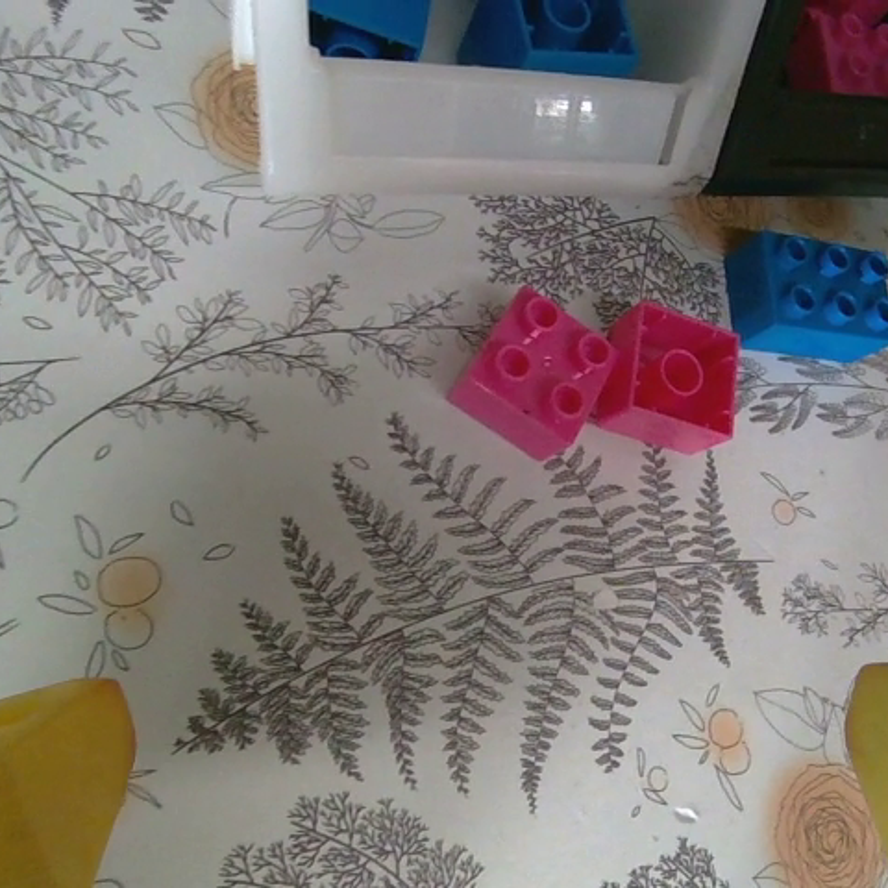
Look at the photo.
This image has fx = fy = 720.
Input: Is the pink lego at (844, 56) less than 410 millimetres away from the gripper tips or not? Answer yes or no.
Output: yes
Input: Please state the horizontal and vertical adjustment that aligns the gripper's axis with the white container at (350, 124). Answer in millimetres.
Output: The gripper should go 29 millimetres to the left and 66 millimetres up.
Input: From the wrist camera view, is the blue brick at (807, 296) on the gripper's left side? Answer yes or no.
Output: no
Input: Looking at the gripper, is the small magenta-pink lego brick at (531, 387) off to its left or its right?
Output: Looks like right.
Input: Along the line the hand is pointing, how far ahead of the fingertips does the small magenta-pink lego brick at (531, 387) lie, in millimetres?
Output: About 98 millimetres.
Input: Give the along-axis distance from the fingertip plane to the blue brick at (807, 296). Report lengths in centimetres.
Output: 14.2 centimetres.
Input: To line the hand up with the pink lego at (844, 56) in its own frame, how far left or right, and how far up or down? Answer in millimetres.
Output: Aligning the claw with the pink lego at (844, 56) in the tool frame takes 125 millimetres to the right and 85 millimetres up.
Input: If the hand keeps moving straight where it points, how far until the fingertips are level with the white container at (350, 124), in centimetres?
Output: Approx. 10.3 centimetres.
